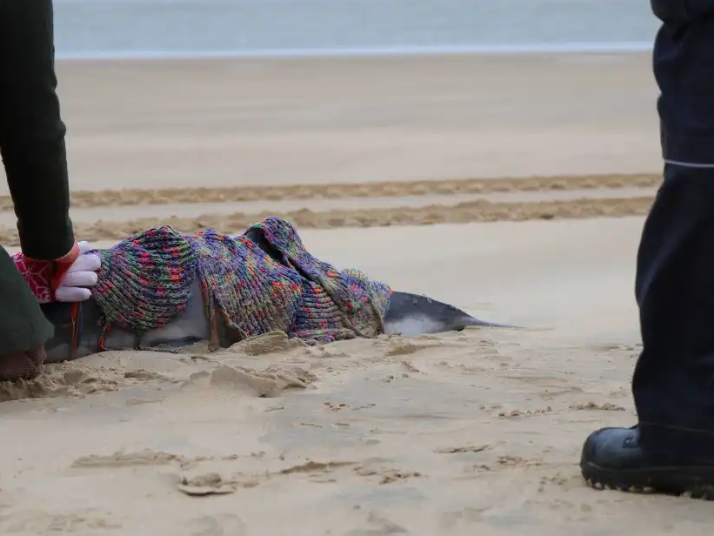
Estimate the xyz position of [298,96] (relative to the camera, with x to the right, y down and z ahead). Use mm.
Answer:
(-601, -1772, 25900)

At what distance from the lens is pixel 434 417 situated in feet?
19.3

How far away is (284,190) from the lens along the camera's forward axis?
49.6 ft

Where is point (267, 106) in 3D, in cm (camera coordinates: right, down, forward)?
(-86, -155, 2413)

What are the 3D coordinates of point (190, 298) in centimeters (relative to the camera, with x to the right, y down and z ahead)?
(-49, 9, 747)

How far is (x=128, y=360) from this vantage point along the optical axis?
7.10 m

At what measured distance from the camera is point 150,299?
7326mm

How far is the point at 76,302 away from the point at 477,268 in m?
3.94

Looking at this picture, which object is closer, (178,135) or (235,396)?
(235,396)

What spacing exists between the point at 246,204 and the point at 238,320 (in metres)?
6.89

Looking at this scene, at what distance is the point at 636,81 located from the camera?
2792 cm

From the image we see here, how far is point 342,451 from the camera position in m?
5.29

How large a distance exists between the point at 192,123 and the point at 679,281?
17563mm

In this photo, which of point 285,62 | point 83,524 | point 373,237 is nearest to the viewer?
point 83,524

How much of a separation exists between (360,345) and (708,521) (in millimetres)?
3346

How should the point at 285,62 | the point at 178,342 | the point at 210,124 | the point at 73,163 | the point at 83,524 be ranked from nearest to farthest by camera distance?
1. the point at 83,524
2. the point at 178,342
3. the point at 73,163
4. the point at 210,124
5. the point at 285,62

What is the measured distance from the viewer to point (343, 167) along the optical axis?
672 inches

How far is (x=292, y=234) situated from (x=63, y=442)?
113 inches

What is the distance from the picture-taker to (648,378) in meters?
4.58

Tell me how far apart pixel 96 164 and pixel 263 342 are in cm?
1041

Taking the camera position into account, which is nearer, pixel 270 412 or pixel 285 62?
pixel 270 412

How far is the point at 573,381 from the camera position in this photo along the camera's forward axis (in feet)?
21.9

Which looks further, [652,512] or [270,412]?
[270,412]
